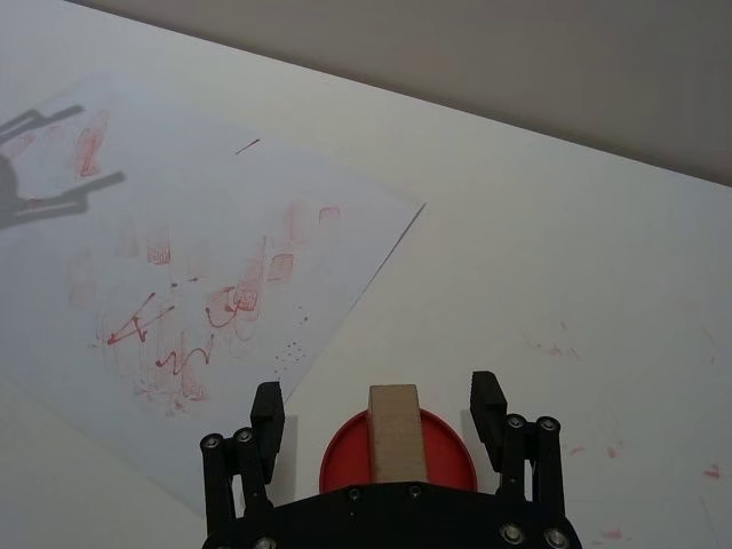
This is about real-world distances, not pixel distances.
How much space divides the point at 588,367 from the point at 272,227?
195 millimetres

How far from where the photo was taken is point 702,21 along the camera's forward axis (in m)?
0.26

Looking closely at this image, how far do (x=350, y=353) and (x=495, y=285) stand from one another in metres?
0.09

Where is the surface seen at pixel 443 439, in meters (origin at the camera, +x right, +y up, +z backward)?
(0.033, -0.073, -0.199)

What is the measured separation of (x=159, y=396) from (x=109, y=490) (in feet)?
0.15

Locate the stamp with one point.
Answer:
[398,431]

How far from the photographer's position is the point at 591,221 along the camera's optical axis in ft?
0.93

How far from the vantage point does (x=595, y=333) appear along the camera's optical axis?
24.5 cm

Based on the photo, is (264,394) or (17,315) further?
(17,315)

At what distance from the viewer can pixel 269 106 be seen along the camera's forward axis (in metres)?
0.33

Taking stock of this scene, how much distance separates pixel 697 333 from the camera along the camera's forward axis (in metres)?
0.25

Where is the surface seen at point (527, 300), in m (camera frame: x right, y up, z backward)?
(0.090, -0.015, -0.254)

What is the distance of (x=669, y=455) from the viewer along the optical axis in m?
0.21

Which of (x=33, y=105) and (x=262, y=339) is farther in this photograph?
(x=33, y=105)

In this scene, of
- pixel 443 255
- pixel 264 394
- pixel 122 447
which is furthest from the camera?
pixel 443 255

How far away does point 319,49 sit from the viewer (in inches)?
14.54

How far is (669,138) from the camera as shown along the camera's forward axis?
316 mm

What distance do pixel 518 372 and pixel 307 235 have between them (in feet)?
0.47
